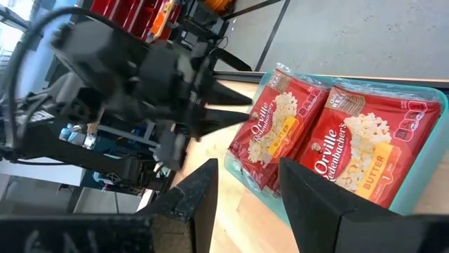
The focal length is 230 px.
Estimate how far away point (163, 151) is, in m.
0.256
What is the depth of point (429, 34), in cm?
102.6
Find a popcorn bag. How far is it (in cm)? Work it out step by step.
Pixel: (373, 129)
Edge pixels: (322, 113), (416, 157)
Size in the image = sqrt((416 - 322)**2 + (157 - 113)**2) = 104 px
Actual size ~ 10.3 cm
Depth = focal length * actual size / size in the image = 230 * 10.3 / 104 = 22.8 cm
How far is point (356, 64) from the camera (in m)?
1.264
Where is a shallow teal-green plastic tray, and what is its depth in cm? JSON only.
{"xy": [436, 147], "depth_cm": 18.7}
